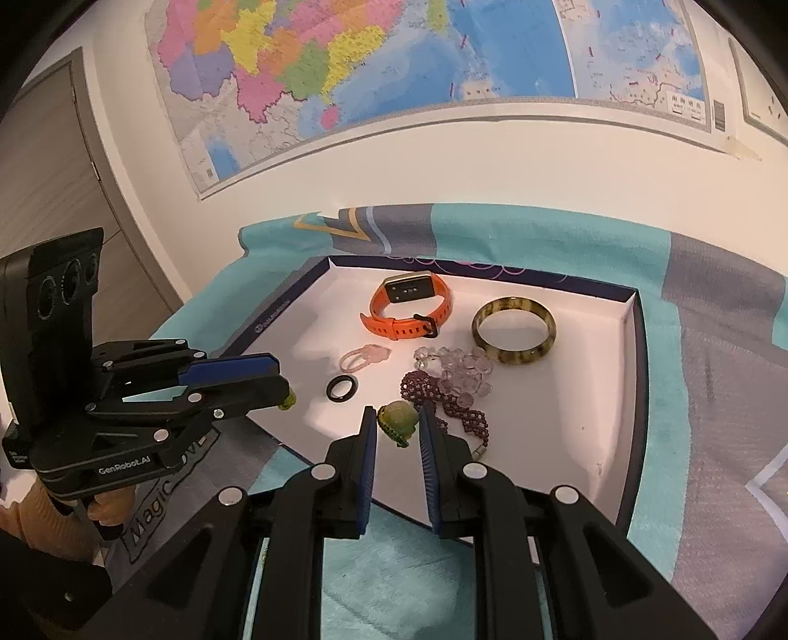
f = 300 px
Scanning upward from the bottom edge of the image, which of the green charm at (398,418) or the orange watch do you hit first?

The green charm

From one position equally far from both, which of the orange watch or the green charm would still fit entirely in the frame at a tighter zoom?

The green charm

Holding which one near the lens would let the robot see less of the scene, the orange watch or the green charm?

The orange watch

